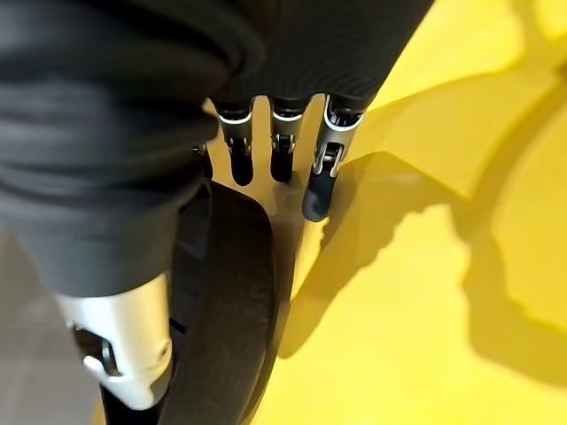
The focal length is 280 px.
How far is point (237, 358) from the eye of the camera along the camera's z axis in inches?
4.71

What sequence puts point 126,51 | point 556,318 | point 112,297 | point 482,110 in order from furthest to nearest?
point 482,110
point 556,318
point 112,297
point 126,51

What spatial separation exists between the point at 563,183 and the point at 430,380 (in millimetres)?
83

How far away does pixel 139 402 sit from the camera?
0.279 ft

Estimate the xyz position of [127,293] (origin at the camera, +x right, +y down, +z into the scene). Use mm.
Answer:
(-32, 15, 63)

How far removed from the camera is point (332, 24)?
0.059 metres

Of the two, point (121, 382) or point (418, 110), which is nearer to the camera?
point (121, 382)

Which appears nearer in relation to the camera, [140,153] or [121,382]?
[140,153]

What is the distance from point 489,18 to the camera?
0.117 metres

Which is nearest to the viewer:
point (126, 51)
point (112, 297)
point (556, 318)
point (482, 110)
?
point (126, 51)

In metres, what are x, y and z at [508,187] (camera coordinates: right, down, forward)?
(0.087, -0.014, 0.103)

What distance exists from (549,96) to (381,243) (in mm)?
81

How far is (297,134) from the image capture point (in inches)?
5.28

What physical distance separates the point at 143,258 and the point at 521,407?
121 mm

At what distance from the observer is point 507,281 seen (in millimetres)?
97

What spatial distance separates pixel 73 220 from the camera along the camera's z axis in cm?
4.9

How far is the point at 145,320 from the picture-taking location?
7.0 centimetres

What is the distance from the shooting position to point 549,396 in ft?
0.275

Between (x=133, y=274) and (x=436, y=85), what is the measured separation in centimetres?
14.4

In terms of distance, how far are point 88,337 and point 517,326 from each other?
129 millimetres

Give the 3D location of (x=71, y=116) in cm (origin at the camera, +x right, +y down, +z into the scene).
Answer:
(-3.0, -1.7, 4.2)

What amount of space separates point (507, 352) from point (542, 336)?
1.2 centimetres

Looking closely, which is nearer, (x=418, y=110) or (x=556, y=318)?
(x=556, y=318)
